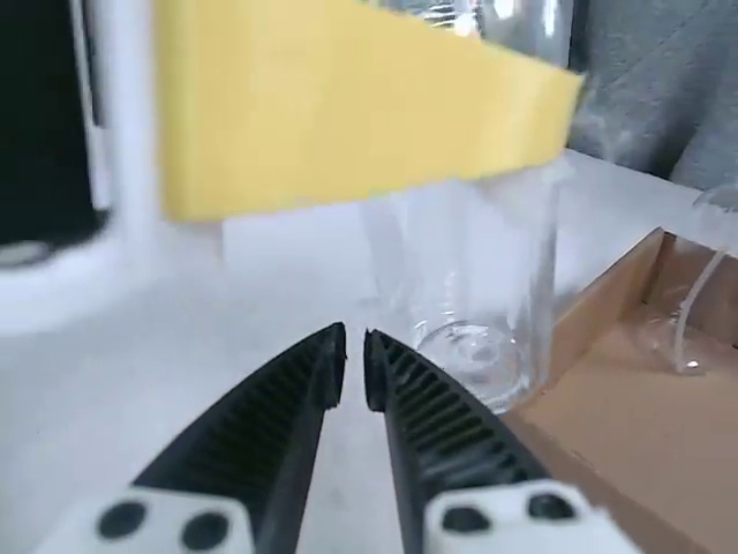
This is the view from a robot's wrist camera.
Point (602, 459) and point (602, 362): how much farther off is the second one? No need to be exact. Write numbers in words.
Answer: five centimetres
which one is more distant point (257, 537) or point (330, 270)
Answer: point (330, 270)
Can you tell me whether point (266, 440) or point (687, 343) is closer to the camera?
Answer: point (266, 440)
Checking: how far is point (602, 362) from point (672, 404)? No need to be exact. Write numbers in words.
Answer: four centimetres
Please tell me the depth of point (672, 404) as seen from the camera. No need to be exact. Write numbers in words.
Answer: twenty-seven centimetres
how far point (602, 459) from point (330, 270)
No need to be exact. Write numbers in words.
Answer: twenty centimetres
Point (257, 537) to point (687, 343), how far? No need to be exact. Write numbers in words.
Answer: twenty-nine centimetres
